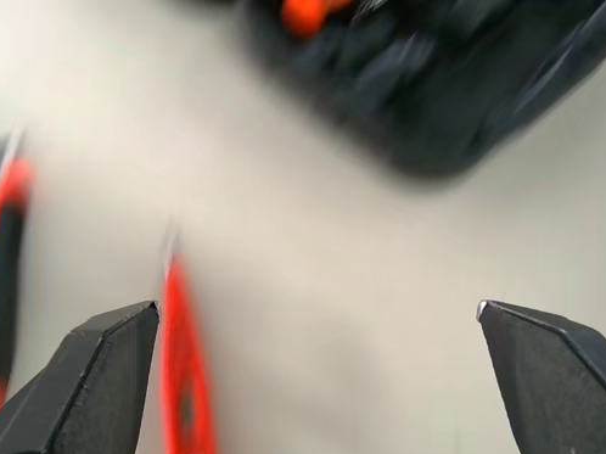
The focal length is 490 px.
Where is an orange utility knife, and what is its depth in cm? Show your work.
Location: (191, 450)
Opposite edges: (161, 394), (210, 389)
Apparent span = sqrt((210 - 161)**2 + (394 - 389)**2) = 49 px
Real span ~ 1.6 cm
Depth = focal length * real span / apparent span = 490 * 1.6 / 49 = 16.0 cm
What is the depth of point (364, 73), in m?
0.20
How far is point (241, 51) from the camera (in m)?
0.21
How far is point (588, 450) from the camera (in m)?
0.07
